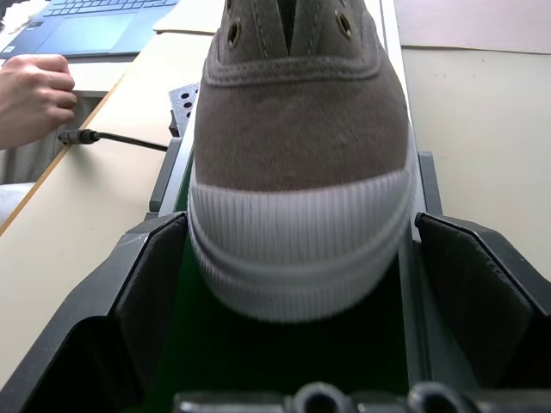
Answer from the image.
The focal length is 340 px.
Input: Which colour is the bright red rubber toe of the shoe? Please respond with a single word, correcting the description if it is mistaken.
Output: White
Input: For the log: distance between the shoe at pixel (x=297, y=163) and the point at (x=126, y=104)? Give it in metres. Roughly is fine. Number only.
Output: 0.25
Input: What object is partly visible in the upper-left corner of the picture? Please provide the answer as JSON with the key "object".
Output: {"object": "laptop"}
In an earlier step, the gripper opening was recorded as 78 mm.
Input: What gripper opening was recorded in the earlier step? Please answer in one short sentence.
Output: The recorded gripper opening was 78 mm.
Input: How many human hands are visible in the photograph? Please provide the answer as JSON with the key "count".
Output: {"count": 1}
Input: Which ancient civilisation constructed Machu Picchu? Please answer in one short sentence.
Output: Machu Picchu was constructed by the Inca civilisation.
